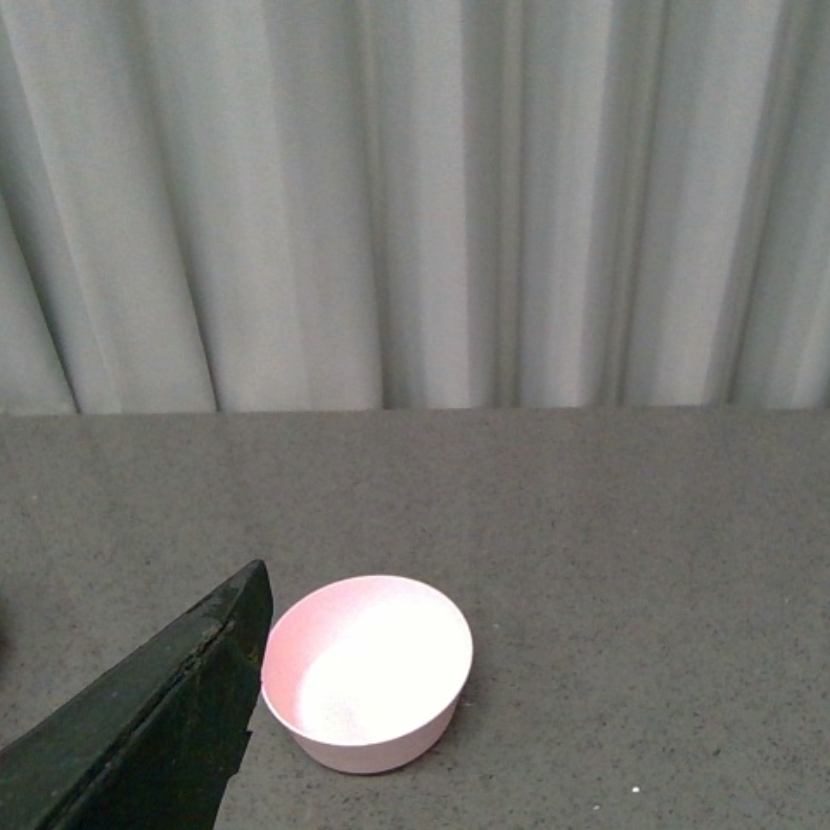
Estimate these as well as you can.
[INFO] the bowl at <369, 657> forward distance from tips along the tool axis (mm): 235
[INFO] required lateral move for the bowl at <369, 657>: left
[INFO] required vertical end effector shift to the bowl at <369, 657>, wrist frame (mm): down: 287
